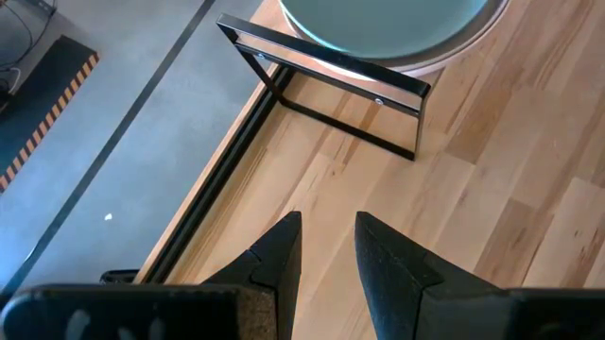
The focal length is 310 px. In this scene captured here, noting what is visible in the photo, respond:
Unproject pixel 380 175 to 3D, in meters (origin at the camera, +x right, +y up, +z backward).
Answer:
(0.094, -0.003, -0.381)

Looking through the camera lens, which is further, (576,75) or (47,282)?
(47,282)

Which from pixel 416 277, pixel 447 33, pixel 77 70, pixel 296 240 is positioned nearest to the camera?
pixel 416 277

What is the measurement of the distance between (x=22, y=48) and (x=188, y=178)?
6.016 ft

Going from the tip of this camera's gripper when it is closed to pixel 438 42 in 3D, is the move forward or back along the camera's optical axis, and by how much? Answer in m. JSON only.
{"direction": "forward", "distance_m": 0.121}

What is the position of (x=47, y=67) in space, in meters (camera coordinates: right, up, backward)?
(-1.737, 0.712, -2.048)

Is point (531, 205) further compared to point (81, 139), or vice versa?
point (81, 139)

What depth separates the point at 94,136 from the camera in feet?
5.73

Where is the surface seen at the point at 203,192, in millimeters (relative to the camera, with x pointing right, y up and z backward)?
(-140, -27, -426)

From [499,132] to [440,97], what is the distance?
3.16 inches

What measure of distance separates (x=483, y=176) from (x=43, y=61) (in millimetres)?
2758

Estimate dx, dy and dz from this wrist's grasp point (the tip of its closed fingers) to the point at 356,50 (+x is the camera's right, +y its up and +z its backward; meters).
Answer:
(0.030, 0.114, -0.127)

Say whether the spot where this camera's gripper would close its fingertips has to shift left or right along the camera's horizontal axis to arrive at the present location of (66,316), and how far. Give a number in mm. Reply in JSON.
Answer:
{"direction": "left", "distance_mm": 38}

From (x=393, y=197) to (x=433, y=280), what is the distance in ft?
1.04

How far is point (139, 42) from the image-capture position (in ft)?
6.17

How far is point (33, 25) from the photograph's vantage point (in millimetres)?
2178

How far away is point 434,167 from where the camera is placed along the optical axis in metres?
0.37

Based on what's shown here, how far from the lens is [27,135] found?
6.233 ft

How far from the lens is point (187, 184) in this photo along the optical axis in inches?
58.06

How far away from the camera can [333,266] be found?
0.36 m

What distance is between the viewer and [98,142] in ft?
5.65

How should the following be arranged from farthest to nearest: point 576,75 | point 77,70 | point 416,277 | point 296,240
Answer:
point 77,70 → point 576,75 → point 296,240 → point 416,277

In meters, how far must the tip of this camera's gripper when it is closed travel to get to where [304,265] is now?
0.28

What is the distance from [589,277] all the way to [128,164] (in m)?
1.80

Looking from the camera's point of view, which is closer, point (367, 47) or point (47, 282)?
point (367, 47)

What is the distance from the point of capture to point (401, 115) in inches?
15.60

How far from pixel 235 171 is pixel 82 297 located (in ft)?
1.35
